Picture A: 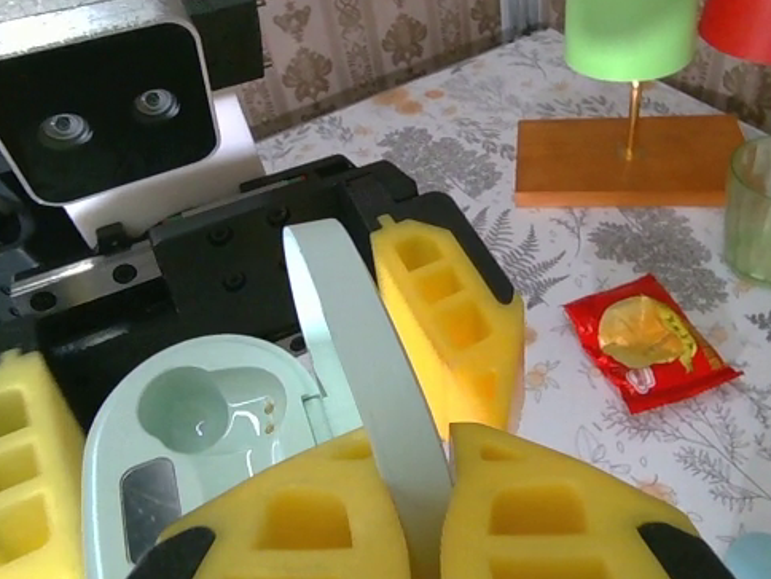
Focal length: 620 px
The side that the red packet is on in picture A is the right.
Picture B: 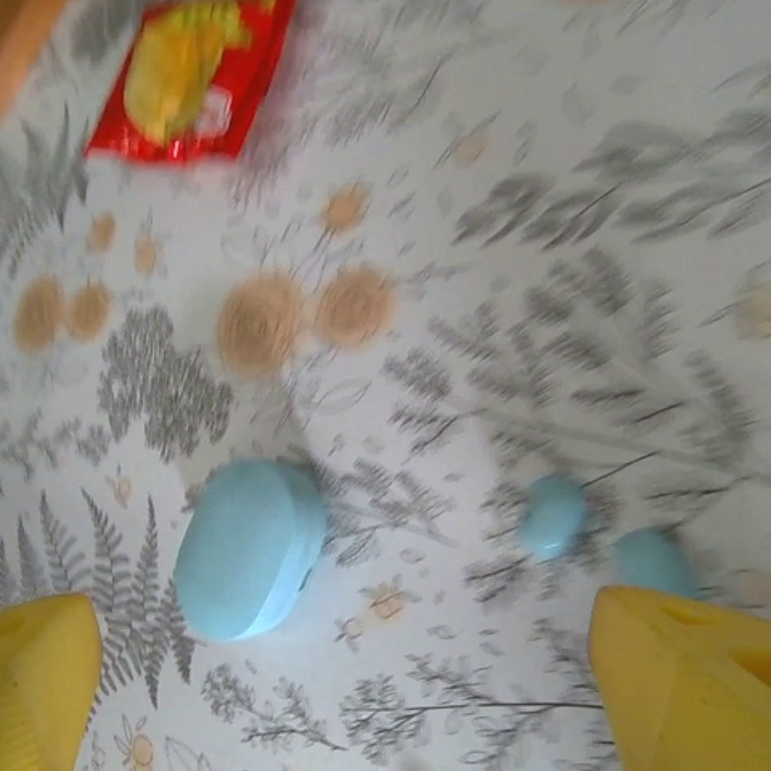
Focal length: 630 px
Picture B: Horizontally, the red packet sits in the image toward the left.
